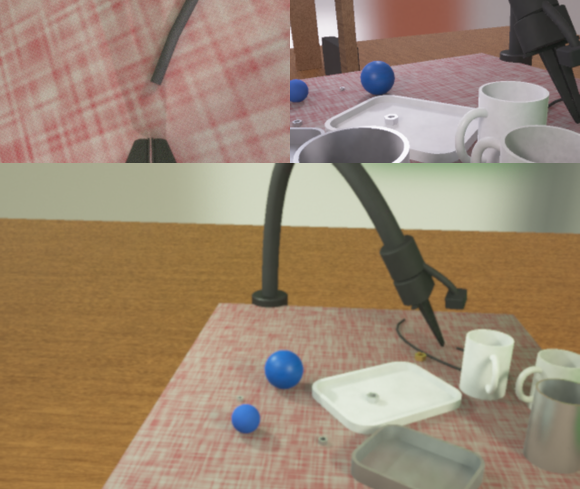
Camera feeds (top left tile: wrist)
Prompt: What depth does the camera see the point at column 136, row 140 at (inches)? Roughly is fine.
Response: Maybe 4 in.

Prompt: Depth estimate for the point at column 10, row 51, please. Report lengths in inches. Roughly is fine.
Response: It's roughly 5 in from the lens.

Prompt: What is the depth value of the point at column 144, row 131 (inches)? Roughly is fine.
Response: 4 in from the camera.

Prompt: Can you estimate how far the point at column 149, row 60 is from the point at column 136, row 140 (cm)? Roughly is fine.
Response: Straight line: 4 cm.

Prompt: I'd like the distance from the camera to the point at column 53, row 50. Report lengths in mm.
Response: About 123 mm.

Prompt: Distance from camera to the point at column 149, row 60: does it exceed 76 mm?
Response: yes

